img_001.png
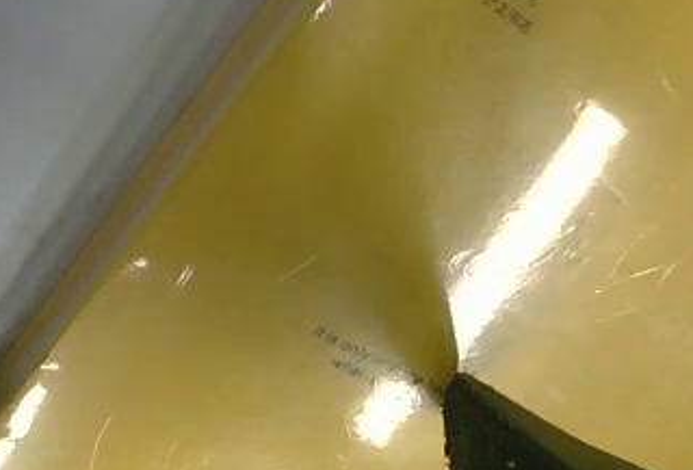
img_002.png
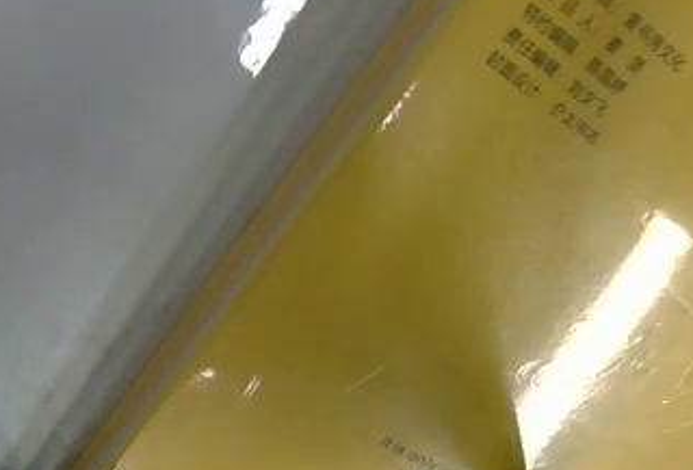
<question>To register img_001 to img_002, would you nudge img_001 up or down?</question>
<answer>down</answer>
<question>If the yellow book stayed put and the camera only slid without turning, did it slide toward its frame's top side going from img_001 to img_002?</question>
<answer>yes</answer>
